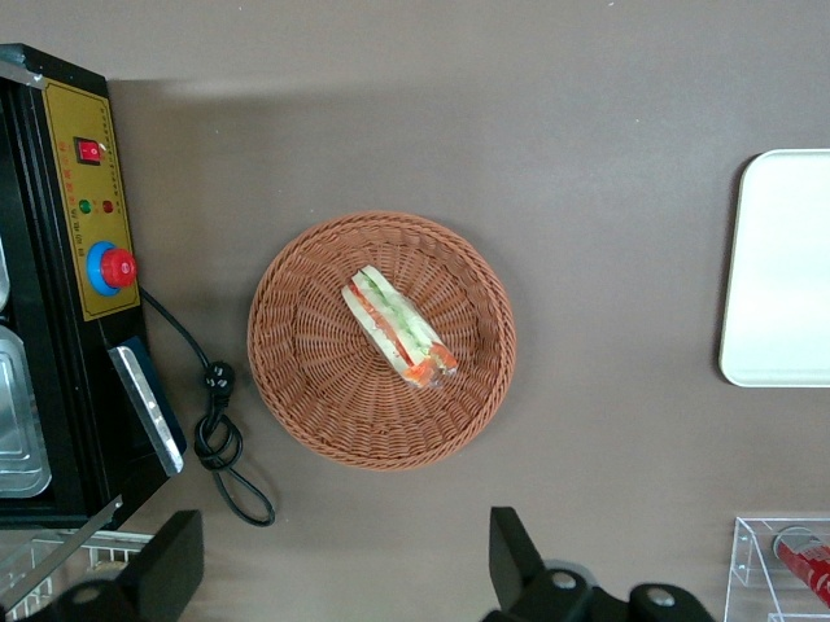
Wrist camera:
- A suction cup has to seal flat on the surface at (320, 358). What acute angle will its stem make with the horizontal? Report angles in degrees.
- 89°
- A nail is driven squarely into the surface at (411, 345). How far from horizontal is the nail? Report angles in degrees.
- 49°
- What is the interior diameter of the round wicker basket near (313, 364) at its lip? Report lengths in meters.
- 0.273 metres
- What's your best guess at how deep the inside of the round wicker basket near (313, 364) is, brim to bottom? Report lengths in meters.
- 0.042 metres
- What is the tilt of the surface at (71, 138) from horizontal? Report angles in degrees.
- 87°
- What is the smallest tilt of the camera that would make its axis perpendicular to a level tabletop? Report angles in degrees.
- 11°
